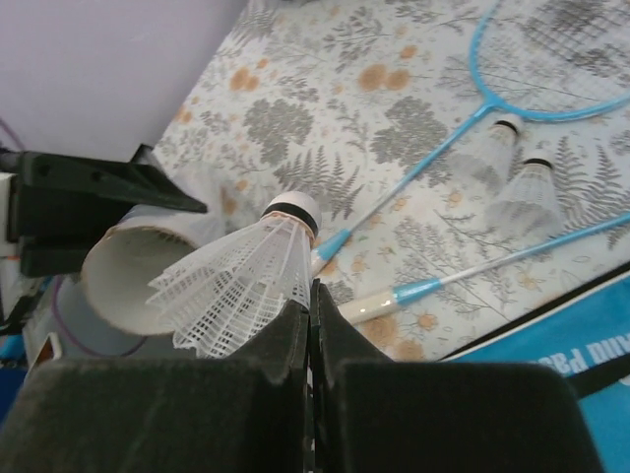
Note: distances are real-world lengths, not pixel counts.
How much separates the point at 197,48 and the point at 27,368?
259.8cm

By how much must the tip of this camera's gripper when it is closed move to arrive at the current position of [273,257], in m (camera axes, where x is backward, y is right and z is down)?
(-0.006, -0.015, -0.012)

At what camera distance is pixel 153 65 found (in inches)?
28.66

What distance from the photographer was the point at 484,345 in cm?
33.9

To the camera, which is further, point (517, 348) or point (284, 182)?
point (284, 182)

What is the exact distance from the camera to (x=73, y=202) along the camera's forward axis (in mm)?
295

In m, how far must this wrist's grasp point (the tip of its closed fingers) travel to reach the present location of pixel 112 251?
0.125

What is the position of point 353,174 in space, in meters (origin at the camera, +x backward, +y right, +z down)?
(-0.493, 0.049, -0.084)

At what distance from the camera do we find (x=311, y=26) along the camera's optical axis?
23.97 inches

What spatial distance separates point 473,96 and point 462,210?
13.2 centimetres

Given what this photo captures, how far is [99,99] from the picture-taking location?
0.713 meters

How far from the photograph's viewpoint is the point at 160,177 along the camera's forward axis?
13.10 inches

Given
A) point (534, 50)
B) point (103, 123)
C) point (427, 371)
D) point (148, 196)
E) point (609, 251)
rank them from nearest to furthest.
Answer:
point (427, 371)
point (148, 196)
point (609, 251)
point (534, 50)
point (103, 123)

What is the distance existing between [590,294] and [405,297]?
15.7cm

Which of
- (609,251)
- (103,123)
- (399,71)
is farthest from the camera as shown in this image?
(103,123)

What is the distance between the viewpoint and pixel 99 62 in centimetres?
67.7

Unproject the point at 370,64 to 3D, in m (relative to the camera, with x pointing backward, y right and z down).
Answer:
(-0.521, 0.075, -0.238)

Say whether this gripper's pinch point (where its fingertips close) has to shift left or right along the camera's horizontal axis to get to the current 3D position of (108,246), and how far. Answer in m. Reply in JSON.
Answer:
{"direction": "left", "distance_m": 0.109}

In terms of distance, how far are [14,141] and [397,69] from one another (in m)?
0.665

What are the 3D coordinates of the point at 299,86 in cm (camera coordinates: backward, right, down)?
(-59.1, -2.4, -23.6)

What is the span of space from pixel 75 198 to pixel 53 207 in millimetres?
16

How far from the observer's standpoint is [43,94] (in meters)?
0.660

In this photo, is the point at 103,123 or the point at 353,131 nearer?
the point at 353,131

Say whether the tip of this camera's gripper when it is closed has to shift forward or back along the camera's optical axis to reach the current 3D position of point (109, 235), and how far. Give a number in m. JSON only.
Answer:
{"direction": "forward", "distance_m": 0.052}

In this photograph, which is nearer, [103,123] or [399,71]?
[399,71]

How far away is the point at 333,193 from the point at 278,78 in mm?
249

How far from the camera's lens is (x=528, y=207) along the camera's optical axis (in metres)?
0.365
